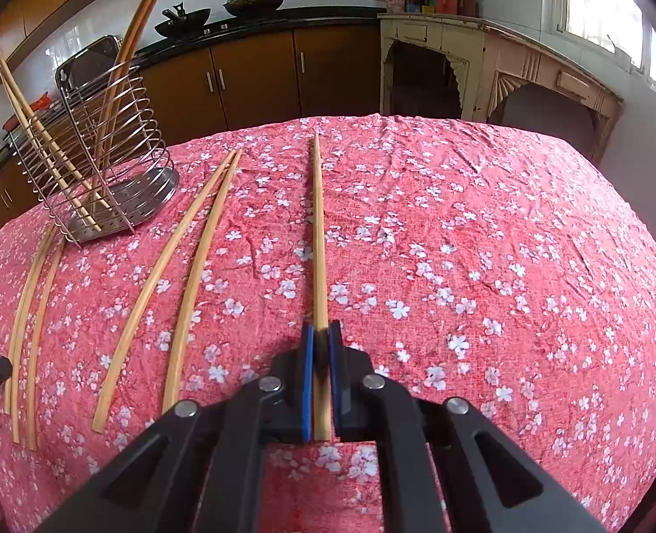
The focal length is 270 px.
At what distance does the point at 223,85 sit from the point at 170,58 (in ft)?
1.028

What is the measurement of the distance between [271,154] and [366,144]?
9.5 cm

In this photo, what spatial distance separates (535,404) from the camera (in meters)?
0.096

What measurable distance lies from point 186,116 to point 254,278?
133.6 cm

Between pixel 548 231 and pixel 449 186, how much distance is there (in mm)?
100

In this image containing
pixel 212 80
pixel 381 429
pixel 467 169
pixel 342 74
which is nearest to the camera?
pixel 381 429

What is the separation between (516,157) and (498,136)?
0.194 ft

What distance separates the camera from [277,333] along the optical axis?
131 mm

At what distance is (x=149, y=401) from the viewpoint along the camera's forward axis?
0.343 ft

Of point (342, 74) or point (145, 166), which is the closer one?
point (145, 166)

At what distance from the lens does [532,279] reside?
14.6 cm

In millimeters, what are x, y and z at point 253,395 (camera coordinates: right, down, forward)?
(-22, 38, 72)

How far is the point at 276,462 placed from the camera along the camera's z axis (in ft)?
0.302

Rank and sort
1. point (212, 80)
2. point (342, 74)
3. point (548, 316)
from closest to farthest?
point (548, 316) < point (212, 80) < point (342, 74)

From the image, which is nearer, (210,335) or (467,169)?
(210,335)

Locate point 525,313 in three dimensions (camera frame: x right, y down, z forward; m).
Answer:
(0.119, 0.028, 0.131)

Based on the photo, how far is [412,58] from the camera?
920mm

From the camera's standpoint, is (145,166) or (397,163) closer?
(397,163)

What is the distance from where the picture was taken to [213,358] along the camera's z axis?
122 mm

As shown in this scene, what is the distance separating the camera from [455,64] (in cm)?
49.7

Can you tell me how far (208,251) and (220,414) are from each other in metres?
0.121

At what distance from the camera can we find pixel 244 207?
19.4 centimetres

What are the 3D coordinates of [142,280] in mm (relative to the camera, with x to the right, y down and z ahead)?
(-125, 10, 153)
